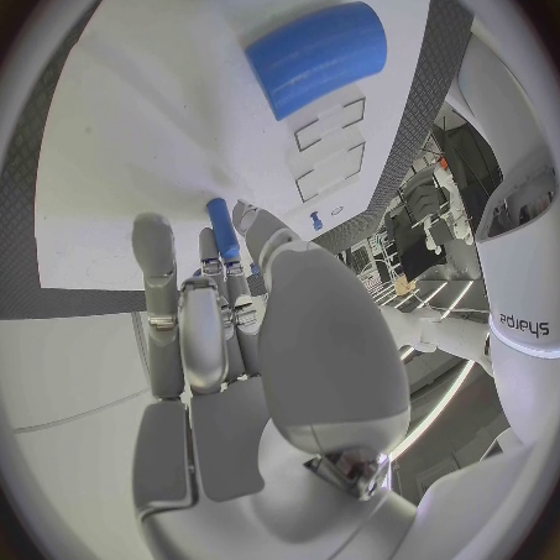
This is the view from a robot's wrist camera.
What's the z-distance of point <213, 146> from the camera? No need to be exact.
It's about 9 cm away.
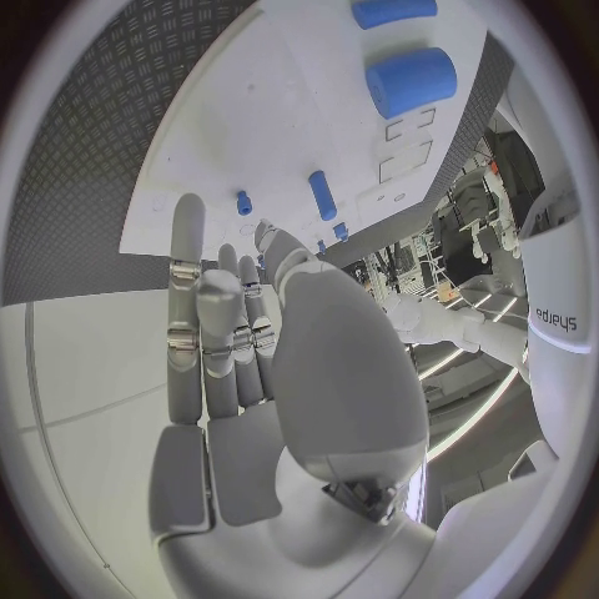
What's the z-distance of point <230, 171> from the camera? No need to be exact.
It's about 12 cm away.
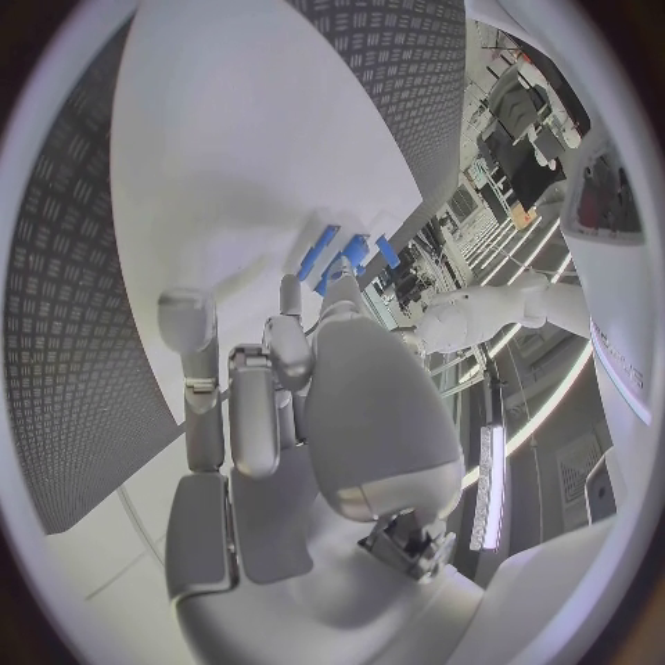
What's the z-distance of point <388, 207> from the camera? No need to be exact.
It's about 20 cm away.
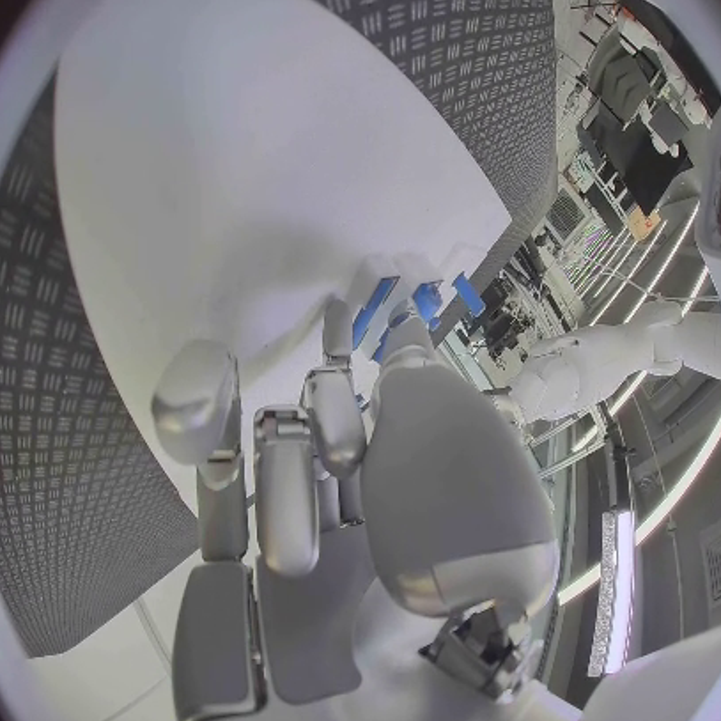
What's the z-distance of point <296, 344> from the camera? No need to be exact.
It's about 13 cm away.
